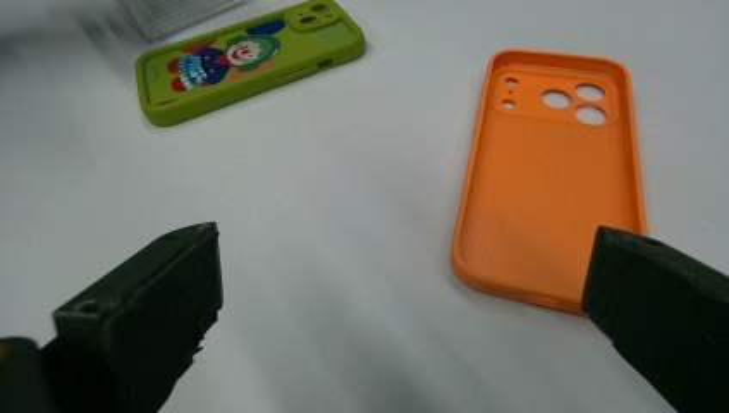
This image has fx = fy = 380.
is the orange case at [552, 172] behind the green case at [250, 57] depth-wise no
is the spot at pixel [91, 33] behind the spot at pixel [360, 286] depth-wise yes
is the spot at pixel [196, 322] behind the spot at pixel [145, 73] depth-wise no
